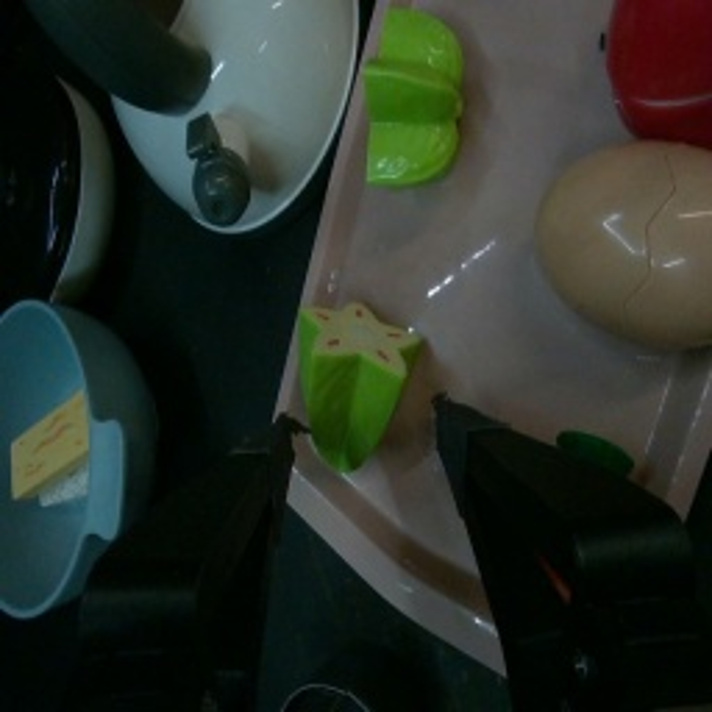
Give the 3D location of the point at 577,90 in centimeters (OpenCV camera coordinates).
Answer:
(8.5, -7.5, 15.9)

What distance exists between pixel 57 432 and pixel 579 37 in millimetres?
281

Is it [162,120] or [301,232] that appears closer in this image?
[162,120]

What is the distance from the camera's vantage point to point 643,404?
14.4cm

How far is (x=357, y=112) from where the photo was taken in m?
0.190

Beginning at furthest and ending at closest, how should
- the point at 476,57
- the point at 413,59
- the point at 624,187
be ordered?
1. the point at 476,57
2. the point at 413,59
3. the point at 624,187

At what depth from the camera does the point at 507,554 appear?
0.364 ft

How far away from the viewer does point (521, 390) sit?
162 millimetres

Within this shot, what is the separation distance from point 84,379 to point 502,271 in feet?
0.608

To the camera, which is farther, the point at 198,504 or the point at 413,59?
the point at 413,59

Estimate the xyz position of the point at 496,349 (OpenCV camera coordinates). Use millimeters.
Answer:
(57, -3, 167)

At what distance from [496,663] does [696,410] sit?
0.090m

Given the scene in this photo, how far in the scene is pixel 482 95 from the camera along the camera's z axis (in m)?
0.176

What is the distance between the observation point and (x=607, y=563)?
0.233ft

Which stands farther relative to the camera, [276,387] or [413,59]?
[276,387]

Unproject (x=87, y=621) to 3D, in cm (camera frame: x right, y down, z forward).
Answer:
(-4.3, 3.2, 7.0)

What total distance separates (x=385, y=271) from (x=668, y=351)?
0.346 ft

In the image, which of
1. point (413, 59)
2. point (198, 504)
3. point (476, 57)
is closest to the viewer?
point (198, 504)

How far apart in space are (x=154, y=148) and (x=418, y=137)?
113 mm

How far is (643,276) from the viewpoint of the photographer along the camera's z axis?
116 millimetres

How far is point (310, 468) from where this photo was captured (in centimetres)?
19.5

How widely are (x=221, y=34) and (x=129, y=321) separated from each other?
15.8cm

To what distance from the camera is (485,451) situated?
107 millimetres
